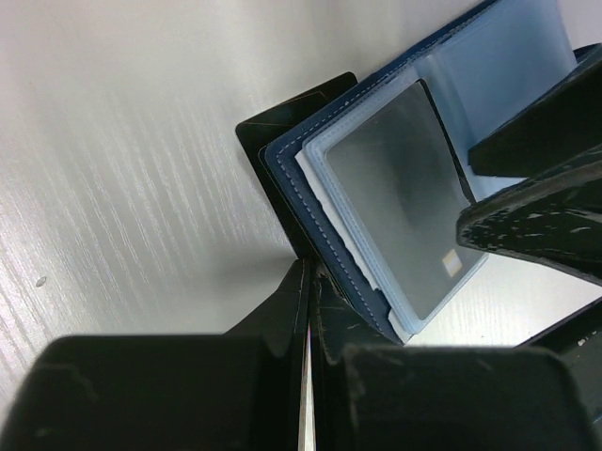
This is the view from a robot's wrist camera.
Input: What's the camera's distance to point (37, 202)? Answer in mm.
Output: The depth of point (37, 202) is 114 mm.
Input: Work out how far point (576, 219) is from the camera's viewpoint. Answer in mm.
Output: Measured from the camera, point (576, 219) is 102 mm away.
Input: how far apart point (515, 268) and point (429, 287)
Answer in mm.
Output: Measured in 3D, the distance from point (515, 268) to point (429, 287) is 77 mm.
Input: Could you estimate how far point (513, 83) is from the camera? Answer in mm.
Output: Point (513, 83) lies at roughly 158 mm from the camera.
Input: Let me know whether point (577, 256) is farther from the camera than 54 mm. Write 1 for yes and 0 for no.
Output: 1
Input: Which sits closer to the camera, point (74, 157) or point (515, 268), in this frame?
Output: Of point (74, 157) and point (515, 268), the lower depth value goes to point (74, 157).
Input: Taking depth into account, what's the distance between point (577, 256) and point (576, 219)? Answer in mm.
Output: The distance from point (577, 256) to point (576, 219) is 15 mm.
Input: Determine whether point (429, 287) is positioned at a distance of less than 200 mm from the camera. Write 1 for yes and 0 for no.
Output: 1
